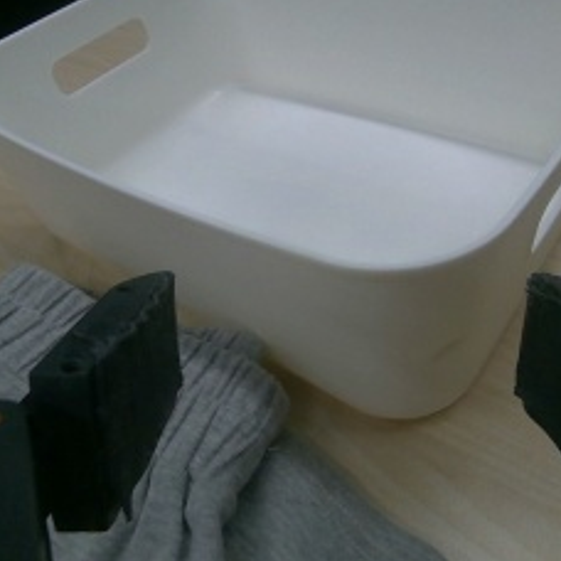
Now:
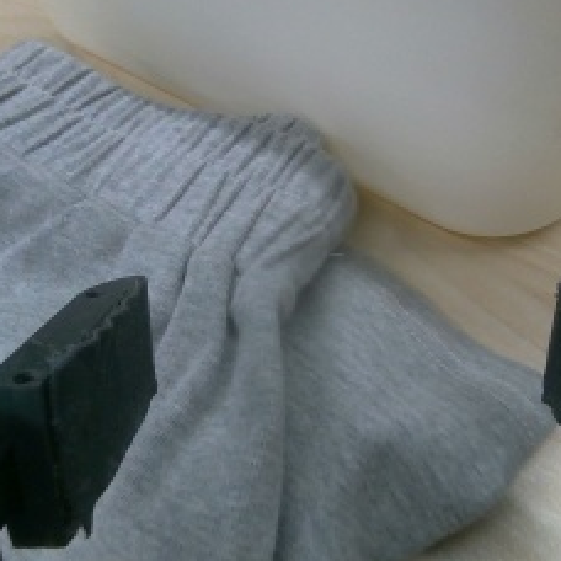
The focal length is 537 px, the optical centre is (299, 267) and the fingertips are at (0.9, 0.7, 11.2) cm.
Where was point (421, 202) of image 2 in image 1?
[343, 393]
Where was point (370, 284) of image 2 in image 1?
[301, 472]
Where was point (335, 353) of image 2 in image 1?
[271, 542]
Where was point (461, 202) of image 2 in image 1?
[372, 397]
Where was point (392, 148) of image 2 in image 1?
[313, 358]
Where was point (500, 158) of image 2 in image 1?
[392, 373]
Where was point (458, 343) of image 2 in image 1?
[372, 521]
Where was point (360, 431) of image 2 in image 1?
out of view
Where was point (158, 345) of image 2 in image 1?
[129, 546]
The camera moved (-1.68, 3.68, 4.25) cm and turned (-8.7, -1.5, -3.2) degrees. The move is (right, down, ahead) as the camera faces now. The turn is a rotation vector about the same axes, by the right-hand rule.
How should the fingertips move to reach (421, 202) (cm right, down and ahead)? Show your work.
Same point in image 1: (343, 393)
Lens distortion: small
Corrected for the turn = (343, 393) rotated by (8.7, 1.5, 3.2) degrees = (351, 312)
Shift in y = 312 − 202 = 110 px
Pixels from centre = 312 − 267 = 45 px
Depth = (focal length × move down − pixels from centre × move ahead) / shift = (537 × 3.68 − 45 × 4.25) / 110 = (1976.16 − 191.25) / 110 = 1784.91 / 110 = 16.2 cm
Right of the camera = (x − centre x) × depth / focal length = (421 − 299) × 16.2 / 537 = 3.7 cm
Down from the camera = (y − centre y) × depth / focal length = (202 − 267) × 16.2 / 537 = -2.0 cm
From the fingertips = (right, down, depth) − fingertips = (3.7, -2.0, 16.2) − (0.9, 0.7, 11.2) = (2.8, -2.7, 5.0) cm
Between the fingers? no
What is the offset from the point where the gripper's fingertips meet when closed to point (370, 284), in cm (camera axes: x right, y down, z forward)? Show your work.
Same point in image 1: (301, 472)
Lens distortion: small
Corrected for the turn = (301, 472) rotated by (8.7, 1.5, 3.2) degrees = (306, 383)
Shift in y = 383 − 284 = 99 px
Pixels from centre = 383 − 267 = 116 px
Depth = (focal length × move down − pixels from centre × move ahead) / shift = (537 × 3.68 − 116 × 4.25) / 99 = (1976.16 − 493) / 99 = 1483.16 / 99 = 15.0 cm
Right of the camera = (x − centre x) × depth / focal length = (370 − 299) × 15.0 / 537 = 2.0 cm
Down from the camera = (y − centre y) × depth / focal length = (284 − 267) × 15.0 / 537 = 0.5 cm
From the fingertips = (right, down, depth) − fingertips = (2.0, 0.5, 15.0) − (0.9, 0.7, 11.2) = (1.1, -0.2, 3.8) cm
Between the fingers? no
